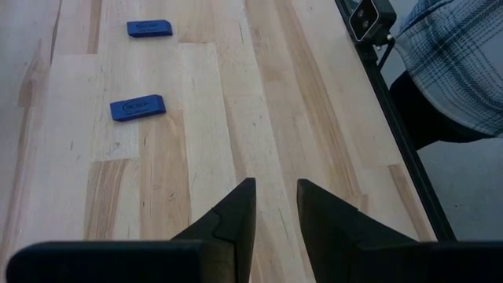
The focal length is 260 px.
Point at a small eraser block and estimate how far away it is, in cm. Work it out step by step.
Pixel: (135, 108)
Opposite edges: (112, 113), (163, 103)
Apparent span = sqrt((163 - 112)^2 + (113 - 103)^2) = 52 px
Real span ≈ 4.9 cm
Distance from the camera = focal length * real span / apparent span = 260 * 4.9 / 52 = 24.5 cm
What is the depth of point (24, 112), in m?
0.235
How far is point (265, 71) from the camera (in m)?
0.300
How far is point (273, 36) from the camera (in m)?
0.325
